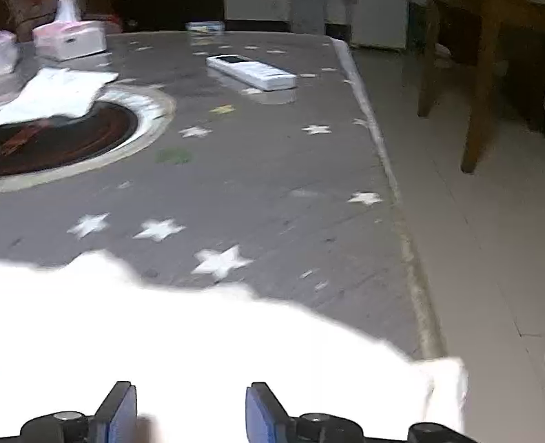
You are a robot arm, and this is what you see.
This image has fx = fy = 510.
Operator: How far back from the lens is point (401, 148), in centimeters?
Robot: 231.9 cm
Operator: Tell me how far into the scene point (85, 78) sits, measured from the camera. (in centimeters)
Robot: 61.7 cm
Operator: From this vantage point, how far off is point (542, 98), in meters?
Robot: 2.666 m
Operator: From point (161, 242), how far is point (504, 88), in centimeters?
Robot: 339.7 cm
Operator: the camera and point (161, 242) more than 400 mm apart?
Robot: no
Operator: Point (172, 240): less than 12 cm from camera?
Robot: no
